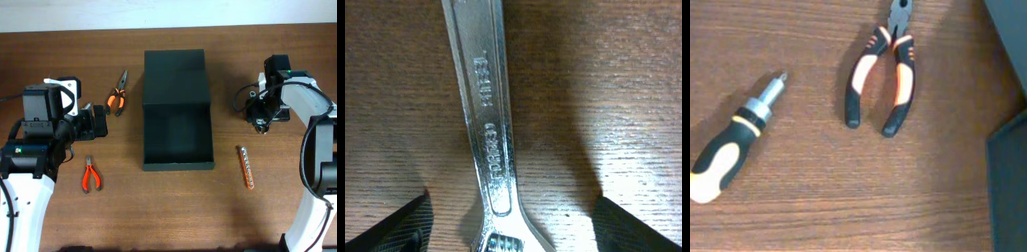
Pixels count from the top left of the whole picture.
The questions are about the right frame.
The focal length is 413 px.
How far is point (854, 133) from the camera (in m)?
0.339
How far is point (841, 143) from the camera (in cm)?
33.5
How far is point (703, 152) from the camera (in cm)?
29.5
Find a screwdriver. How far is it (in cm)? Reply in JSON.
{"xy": [732, 139], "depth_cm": 29.7}
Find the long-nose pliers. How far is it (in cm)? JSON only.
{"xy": [904, 79], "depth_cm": 33.6}
